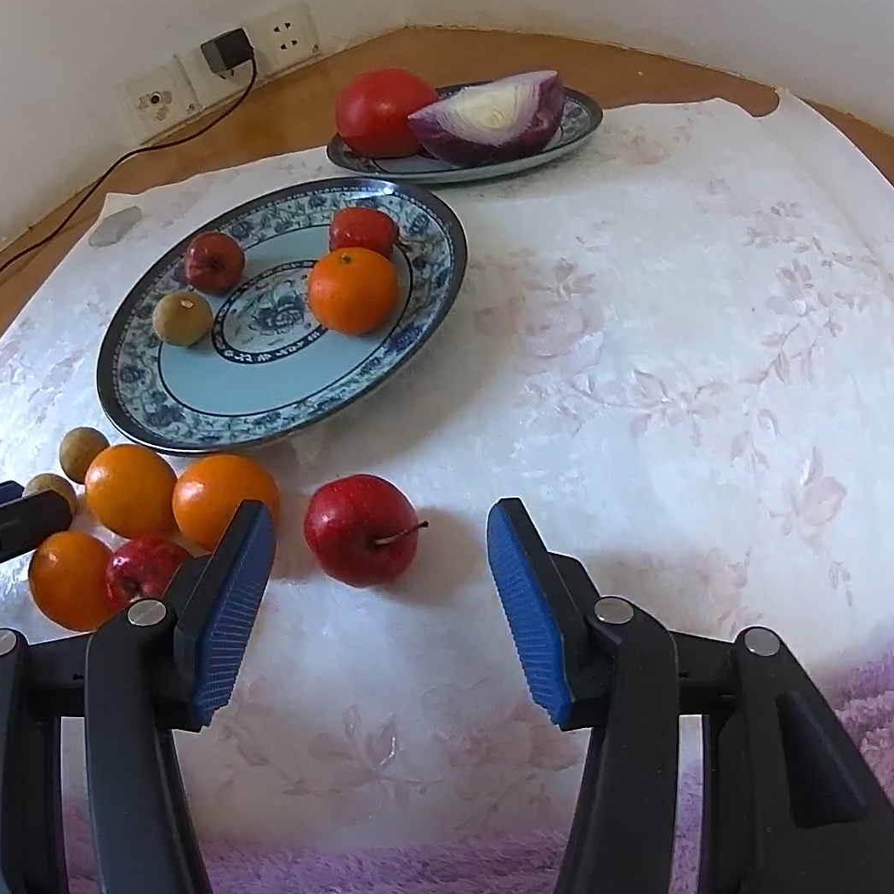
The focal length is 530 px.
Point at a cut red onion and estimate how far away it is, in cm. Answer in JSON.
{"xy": [508, 117], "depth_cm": 22.1}
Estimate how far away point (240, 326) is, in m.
0.232
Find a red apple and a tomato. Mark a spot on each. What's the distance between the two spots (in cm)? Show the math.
Red apple: pixel (361, 528), depth ≈ 12.7 cm
Tomato: pixel (375, 106), depth ≈ 28.0 cm
Offset across the image ≈ 19.7 cm
Depth offset = 28.0 - 12.7 = 15.3 cm
Distance = sqrt(offset across the image^2 + depth offset^2) = sqrt(19.7^2 + 15.3^2) = 24.9 cm
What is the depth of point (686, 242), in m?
0.198
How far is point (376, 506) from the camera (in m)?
0.130
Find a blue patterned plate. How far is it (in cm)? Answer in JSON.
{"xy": [271, 371], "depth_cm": 20.5}
